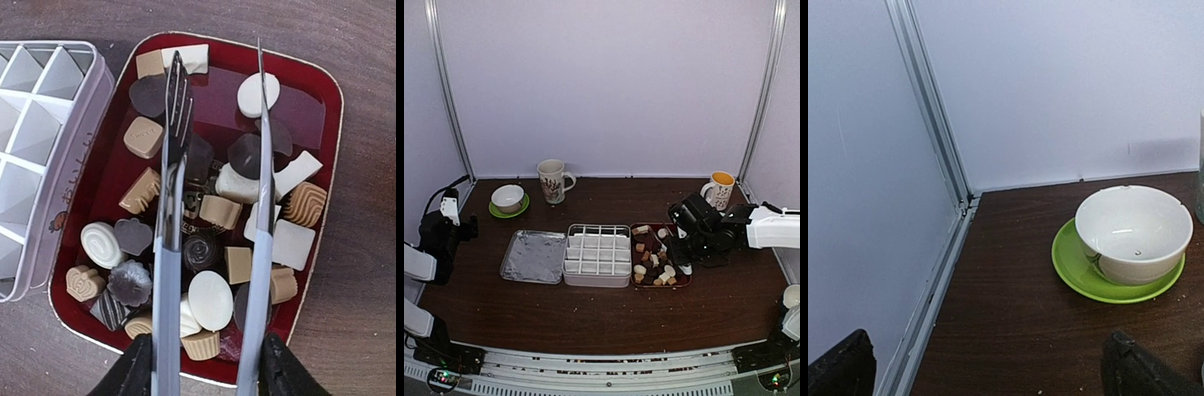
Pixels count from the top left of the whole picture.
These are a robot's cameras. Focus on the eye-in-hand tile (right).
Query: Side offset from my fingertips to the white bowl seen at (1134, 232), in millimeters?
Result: Right by 164 millimeters.
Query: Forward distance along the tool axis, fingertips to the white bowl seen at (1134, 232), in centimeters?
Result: 18.1 centimeters.
